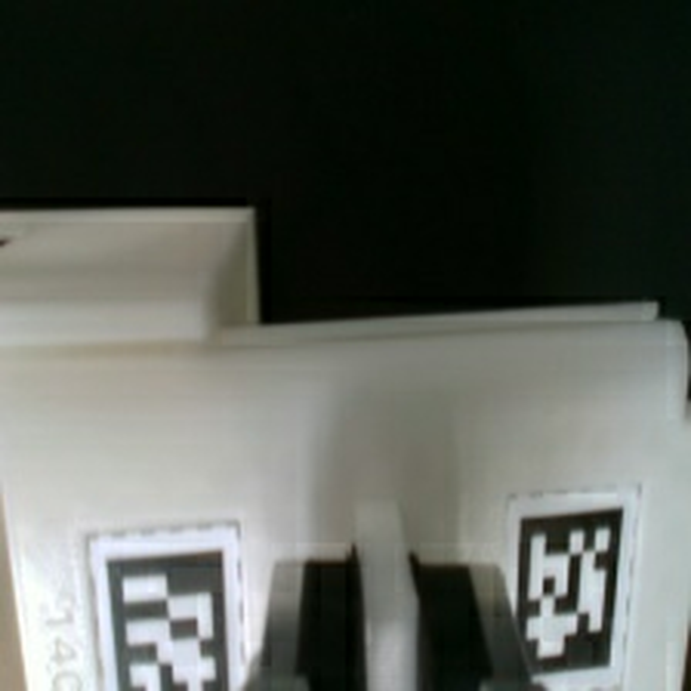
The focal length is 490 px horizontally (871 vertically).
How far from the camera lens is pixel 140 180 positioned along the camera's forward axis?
132 millimetres

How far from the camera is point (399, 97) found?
0.431 ft

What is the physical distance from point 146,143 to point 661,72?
13.9 centimetres

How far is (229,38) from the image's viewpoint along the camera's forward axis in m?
0.127

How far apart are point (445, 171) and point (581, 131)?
37 mm

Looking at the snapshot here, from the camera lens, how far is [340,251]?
5.40 inches

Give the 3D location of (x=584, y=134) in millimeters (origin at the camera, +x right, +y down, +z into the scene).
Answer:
(64, -32, 134)

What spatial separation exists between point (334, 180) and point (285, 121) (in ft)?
0.052

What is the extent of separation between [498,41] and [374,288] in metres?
0.049

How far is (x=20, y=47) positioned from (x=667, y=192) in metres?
0.176

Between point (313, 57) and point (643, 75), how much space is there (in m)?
0.089

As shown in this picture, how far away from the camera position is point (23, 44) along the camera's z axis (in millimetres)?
125

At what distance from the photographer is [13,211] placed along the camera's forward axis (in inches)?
5.17

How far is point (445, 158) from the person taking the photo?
0.134 m

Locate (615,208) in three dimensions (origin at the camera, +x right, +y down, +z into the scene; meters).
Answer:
(0.074, -0.021, 0.137)

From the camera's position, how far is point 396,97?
0.431 ft

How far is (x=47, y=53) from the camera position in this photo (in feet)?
0.414

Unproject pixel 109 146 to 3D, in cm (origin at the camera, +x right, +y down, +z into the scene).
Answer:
(-6.4, -2.9, 13.0)
